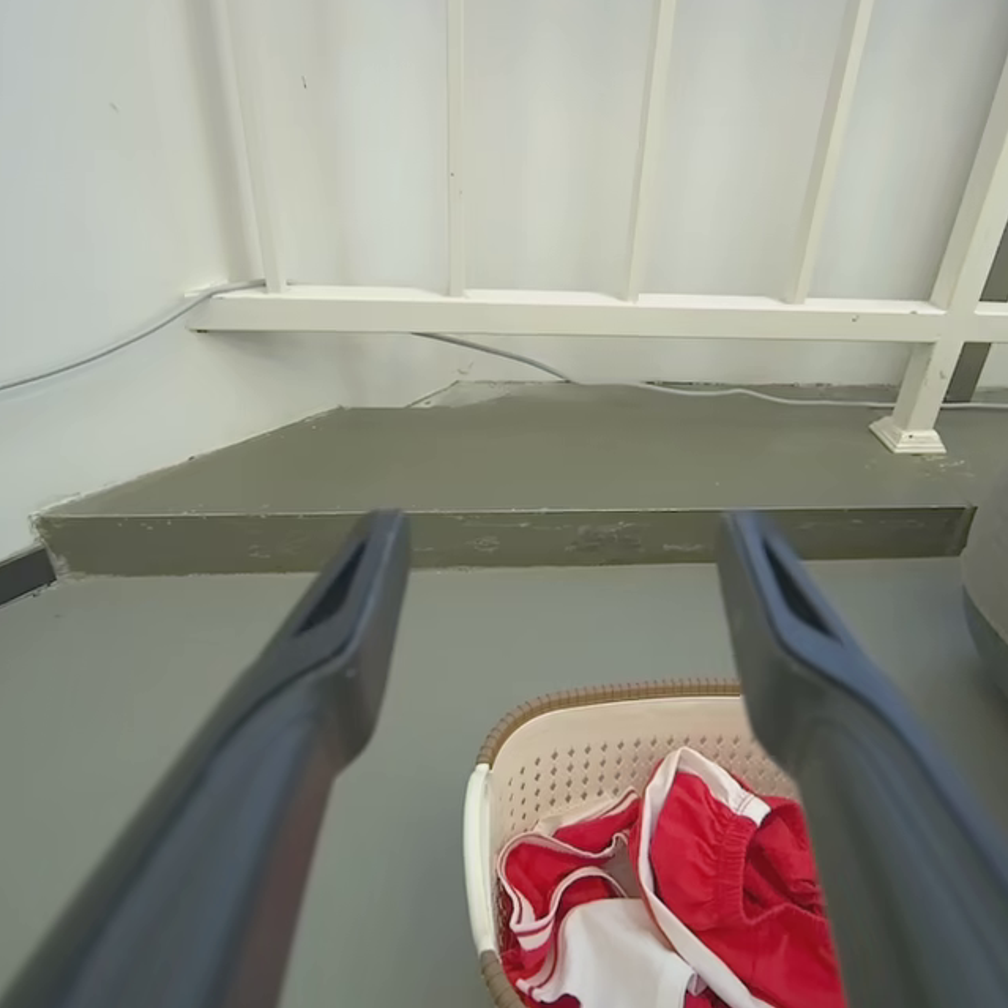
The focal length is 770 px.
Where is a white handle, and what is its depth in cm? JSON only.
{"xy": [478, 860], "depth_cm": 40.5}
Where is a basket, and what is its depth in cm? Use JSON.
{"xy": [576, 746], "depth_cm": 53.7}
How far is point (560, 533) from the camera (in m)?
0.83
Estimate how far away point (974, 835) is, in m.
0.06
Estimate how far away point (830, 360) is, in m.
1.12
